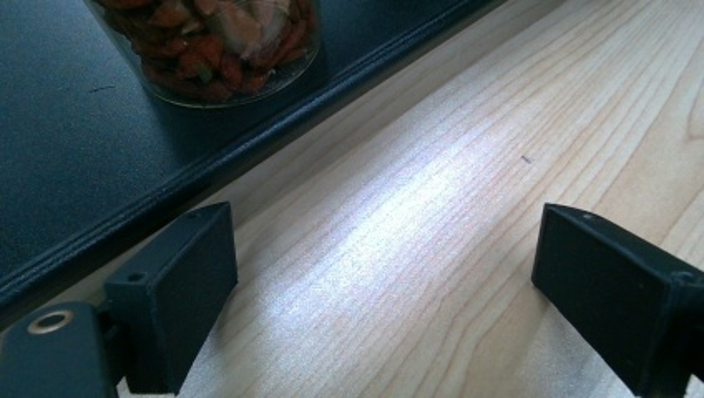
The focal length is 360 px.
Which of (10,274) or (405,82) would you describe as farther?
(405,82)

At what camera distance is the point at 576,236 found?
0.236 feet

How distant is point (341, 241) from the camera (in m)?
0.11

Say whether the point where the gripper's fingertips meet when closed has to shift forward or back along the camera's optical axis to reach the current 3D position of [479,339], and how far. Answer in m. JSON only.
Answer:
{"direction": "back", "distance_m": 0.020}

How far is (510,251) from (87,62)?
156mm

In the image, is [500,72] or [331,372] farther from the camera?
[500,72]

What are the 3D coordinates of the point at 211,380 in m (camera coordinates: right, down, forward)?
(-0.035, 0.045, 0.089)

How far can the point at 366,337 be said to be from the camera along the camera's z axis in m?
0.09

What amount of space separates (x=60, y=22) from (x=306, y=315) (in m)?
0.15

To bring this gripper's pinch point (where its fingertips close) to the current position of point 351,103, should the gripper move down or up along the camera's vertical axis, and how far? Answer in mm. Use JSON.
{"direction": "up", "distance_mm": 42}

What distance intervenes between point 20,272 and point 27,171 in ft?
0.12

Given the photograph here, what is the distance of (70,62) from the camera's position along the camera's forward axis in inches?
5.01

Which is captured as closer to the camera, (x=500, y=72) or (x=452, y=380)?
(x=452, y=380)

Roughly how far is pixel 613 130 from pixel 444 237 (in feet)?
0.25

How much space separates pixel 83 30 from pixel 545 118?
0.17 meters

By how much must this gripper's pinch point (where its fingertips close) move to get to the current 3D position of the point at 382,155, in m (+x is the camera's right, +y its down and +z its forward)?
(0.001, -0.022, 0.007)

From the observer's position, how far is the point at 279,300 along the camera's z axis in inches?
3.87

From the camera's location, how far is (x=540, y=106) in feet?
0.43

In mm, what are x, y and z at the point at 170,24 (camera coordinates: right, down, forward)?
(-46, -44, 90)

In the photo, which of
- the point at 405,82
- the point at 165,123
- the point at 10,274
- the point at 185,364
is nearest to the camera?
the point at 185,364

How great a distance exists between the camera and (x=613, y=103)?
130 mm

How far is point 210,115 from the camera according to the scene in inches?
4.53

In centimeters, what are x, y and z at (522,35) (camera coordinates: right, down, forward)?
(7.0, -6.8, 14.8)

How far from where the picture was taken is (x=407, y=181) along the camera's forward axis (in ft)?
0.38

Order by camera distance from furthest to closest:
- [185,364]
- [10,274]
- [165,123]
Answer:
[165,123] → [10,274] → [185,364]

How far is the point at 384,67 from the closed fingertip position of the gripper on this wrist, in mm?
50

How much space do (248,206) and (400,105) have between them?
6.5cm
